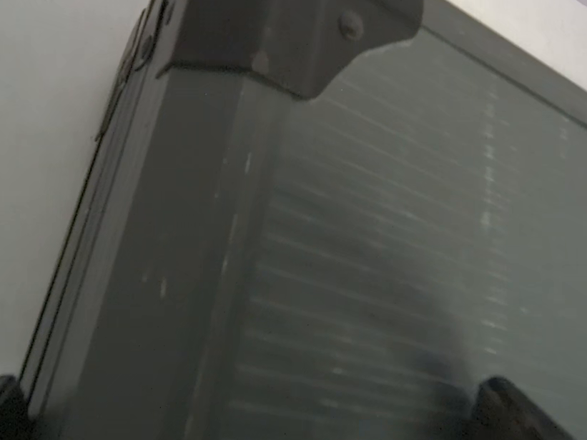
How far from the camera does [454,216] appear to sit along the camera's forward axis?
105 millimetres

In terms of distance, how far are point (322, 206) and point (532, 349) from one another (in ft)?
0.198

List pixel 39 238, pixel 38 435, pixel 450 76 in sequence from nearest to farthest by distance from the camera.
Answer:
pixel 38 435
pixel 450 76
pixel 39 238

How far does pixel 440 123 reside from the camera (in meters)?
0.108

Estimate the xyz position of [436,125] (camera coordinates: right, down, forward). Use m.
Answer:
(0.031, -0.020, 0.107)

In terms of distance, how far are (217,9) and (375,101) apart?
0.036 metres

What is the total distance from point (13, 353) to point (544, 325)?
5.55 inches

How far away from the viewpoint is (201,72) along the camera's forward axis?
3.04 inches

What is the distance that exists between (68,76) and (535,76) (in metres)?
0.143

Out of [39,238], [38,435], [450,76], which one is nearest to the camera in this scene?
[38,435]

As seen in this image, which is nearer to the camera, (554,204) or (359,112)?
(359,112)

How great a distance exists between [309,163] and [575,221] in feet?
0.273

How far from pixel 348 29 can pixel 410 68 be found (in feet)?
0.067

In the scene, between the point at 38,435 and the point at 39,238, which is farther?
the point at 39,238

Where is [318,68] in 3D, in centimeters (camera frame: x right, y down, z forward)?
(0.4, -2.7, 8.7)

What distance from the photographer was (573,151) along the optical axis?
5.39 inches

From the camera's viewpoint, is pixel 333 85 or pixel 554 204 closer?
pixel 333 85

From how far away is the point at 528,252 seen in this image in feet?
0.385

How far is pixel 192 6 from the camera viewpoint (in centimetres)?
8.0

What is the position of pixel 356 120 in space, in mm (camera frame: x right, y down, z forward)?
(12, -18, 93)

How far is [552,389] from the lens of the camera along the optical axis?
0.378 feet

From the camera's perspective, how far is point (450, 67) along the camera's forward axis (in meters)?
0.113

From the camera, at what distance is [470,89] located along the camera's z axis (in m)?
0.116
